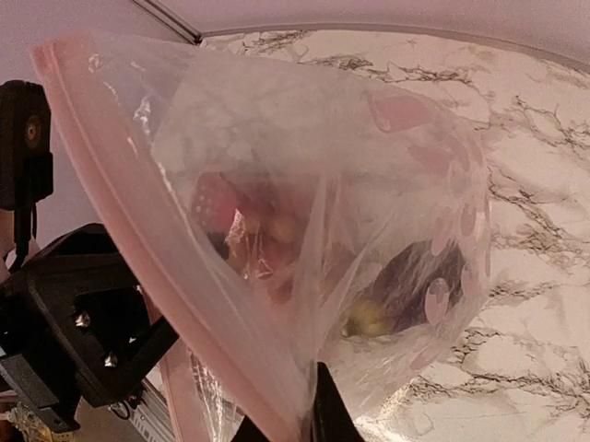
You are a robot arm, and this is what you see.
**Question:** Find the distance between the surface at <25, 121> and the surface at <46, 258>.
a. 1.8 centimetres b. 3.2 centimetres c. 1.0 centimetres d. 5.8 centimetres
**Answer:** d

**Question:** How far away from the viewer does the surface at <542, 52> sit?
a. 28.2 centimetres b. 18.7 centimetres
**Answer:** a

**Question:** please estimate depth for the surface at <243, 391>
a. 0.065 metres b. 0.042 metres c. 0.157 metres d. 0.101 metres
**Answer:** a

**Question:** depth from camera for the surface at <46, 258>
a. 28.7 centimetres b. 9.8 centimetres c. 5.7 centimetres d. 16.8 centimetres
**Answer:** b

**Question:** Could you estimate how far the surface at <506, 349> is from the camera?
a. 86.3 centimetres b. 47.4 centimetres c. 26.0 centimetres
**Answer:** c

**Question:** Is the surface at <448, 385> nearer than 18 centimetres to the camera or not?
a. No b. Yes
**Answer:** a

